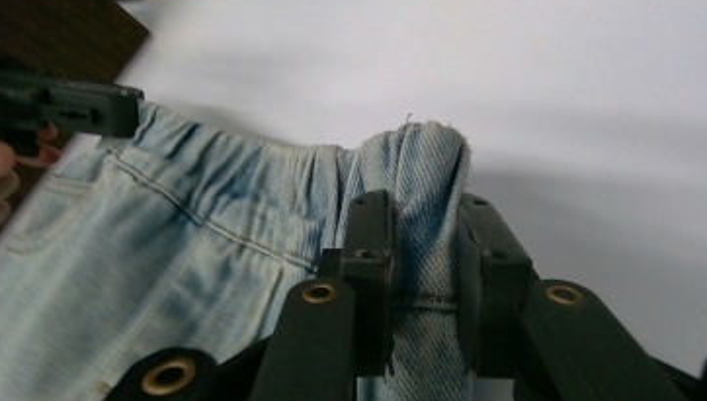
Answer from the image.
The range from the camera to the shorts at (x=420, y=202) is 10.5 centimeters.
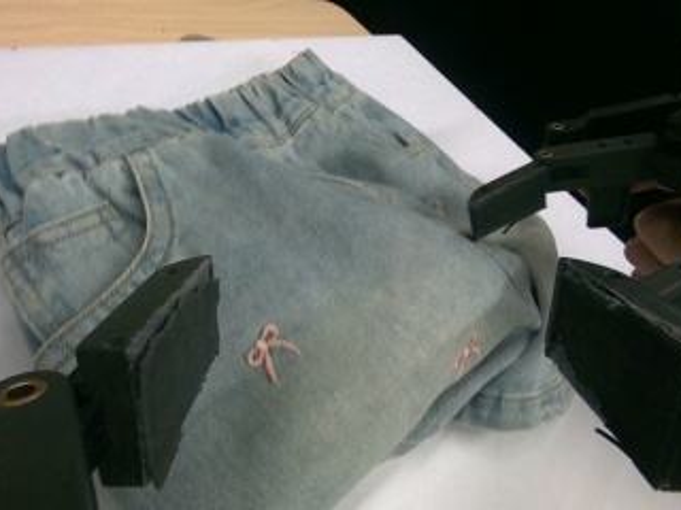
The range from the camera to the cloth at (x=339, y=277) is 17.8 centimeters.
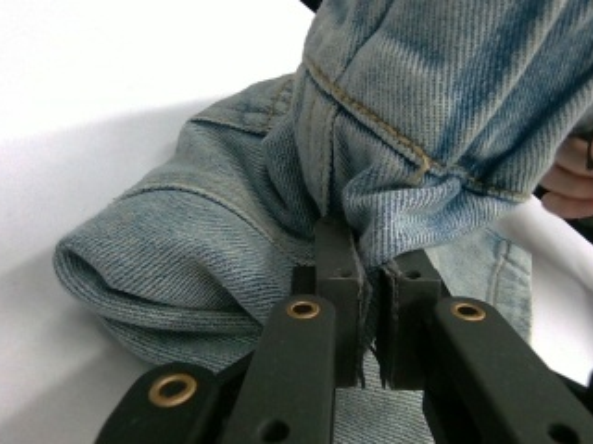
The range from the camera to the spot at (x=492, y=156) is 8.8 centimeters.
